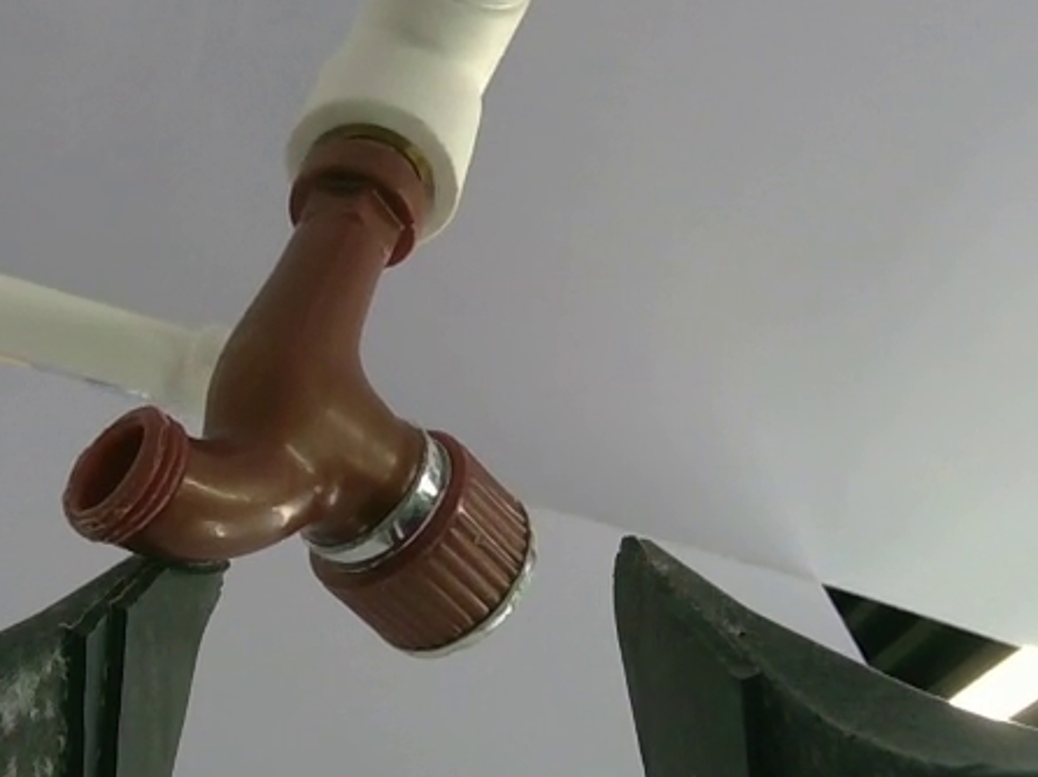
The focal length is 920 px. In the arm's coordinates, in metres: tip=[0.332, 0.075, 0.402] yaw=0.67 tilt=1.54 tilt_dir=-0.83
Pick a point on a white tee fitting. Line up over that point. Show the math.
White tee fitting: at (396, 66)
Going straight down, the gripper lands at: (285, 528)
Gap right in the picture ~ 0.036 m
Gap up in the picture ~ -0.096 m (measured parallel to the ground, though from here the point appears above the landing spot)
Picture right, in the arm's axes = (cos(yaw), sin(yaw)) = (cos(0.67), sin(0.67)) = (0.784, 0.621)
Picture up, in the arm's axes = (-sin(yaw), cos(yaw)) = (-0.621, 0.784)
Move = gap right * picture right + gap up * picture up = 0.036 * (0.784, 0.621) + (-0.096) * (-0.621, 0.784) = (0.088, -0.053) m
Goal = tip + move = (0.332, 0.075) + (0.088, -0.053) = (0.420, 0.022) m
Length of the move = sqrt(0.088**2 + (-0.053)**2) = 0.103 m
Lined up to begin with (within 0.02 m)? 0.103 >= 0.02, so no
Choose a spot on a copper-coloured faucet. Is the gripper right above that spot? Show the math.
Copper-coloured faucet: at (303, 454)
Going straight down, the gripper lands at: (285, 528)
Gap right in the picture ~ 0.008 m
Gap up in the picture ~ -0.009 m (measured parallel to the ground, though from here the point appears above the landing spot)
Picture right, in the arm's axes = (cos(yaw), sin(yaw)) = (cos(0.67), sin(0.67)) = (0.784, 0.621)
Picture up, in the arm's axes = (-sin(yaw), cos(yaw)) = (-0.621, 0.784)
Move = gap right * picture right + gap up * picture up = 0.008 * (0.784, 0.621) + (-0.009) * (-0.621, 0.784) = (0.012, -0.002) m
Goal = tip + move = (0.332, 0.075) + (0.012, -0.002) = (0.344, 0.073) m
Length of the move = sqrt(0.012**2 + (-0.002)**2) = 0.012 m
Lined up (within 0.02 m)? 0.012 < 0.02, so yes
